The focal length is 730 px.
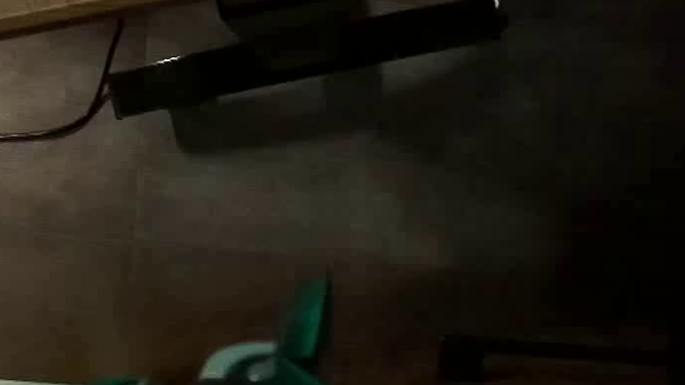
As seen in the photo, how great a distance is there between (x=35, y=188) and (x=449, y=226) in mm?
794

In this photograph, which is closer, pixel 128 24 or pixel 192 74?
pixel 192 74

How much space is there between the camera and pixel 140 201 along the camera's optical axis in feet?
4.64

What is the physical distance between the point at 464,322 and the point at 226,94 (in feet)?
2.04

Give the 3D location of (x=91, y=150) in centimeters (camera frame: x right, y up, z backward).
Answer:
(-47.3, 7.8, -141.4)

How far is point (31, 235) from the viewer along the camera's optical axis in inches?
56.10

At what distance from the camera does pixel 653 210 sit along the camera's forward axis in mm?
1374

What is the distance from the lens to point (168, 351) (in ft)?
4.67

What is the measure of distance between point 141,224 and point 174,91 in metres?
0.29

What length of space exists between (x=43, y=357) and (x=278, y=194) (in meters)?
0.55

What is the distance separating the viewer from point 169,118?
4.612 ft

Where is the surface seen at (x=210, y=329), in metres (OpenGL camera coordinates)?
(-0.256, -0.268, -1.421)

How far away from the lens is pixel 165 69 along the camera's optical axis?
4.161ft

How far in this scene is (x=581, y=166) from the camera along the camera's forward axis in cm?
137.8

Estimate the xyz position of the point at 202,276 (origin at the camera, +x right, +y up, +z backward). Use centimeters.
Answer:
(-27.0, -16.5, -141.8)

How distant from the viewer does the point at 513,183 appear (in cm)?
138.7

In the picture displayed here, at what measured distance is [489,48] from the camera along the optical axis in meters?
1.37

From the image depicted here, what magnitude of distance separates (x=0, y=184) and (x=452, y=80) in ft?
2.89

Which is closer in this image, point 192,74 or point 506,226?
point 192,74

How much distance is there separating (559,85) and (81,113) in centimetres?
90.7
